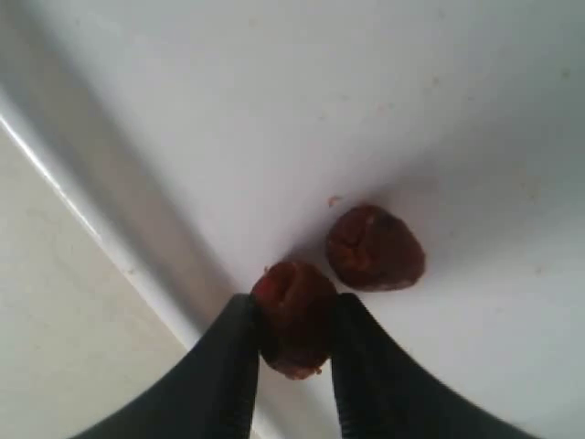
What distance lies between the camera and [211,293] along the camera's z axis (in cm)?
13.2

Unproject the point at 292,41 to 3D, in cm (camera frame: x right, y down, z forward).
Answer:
(0.0, -3.8, 10.8)

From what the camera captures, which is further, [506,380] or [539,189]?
[506,380]

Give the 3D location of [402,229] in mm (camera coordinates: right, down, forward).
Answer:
(28, 7, 114)

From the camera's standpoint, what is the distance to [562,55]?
0.113m

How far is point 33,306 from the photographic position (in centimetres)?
13.3

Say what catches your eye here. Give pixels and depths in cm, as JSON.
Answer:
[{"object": "date", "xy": [294, 315], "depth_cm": 11.4}]

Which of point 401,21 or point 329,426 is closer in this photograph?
point 401,21

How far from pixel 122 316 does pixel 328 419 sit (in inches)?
3.04

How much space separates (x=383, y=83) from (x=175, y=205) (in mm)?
63

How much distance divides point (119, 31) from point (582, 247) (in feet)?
0.459

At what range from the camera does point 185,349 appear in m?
0.142

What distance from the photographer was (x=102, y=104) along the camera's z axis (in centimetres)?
11.1

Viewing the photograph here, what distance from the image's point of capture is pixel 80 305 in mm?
133

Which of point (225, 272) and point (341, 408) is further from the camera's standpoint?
point (225, 272)

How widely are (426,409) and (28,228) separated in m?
0.109

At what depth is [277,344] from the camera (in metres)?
0.114

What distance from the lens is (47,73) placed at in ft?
0.353
